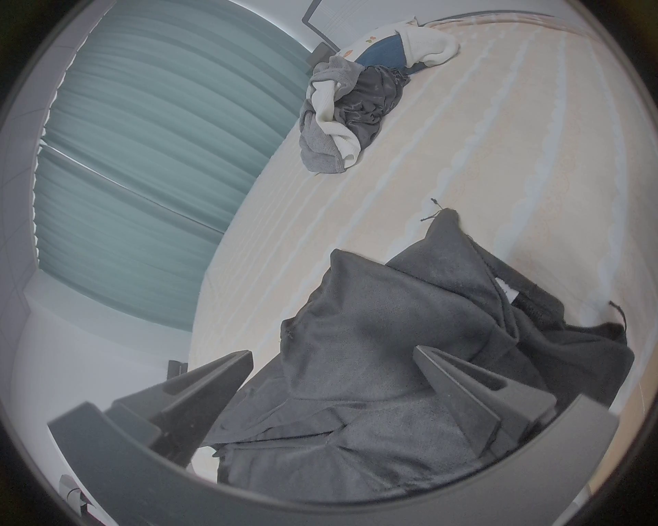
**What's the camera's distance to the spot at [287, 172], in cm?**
54.4

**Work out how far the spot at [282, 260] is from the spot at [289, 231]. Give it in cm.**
6.2

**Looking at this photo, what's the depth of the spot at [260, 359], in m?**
0.259

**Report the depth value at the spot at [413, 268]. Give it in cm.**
12.6

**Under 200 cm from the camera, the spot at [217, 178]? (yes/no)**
yes

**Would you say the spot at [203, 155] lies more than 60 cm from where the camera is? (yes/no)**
yes

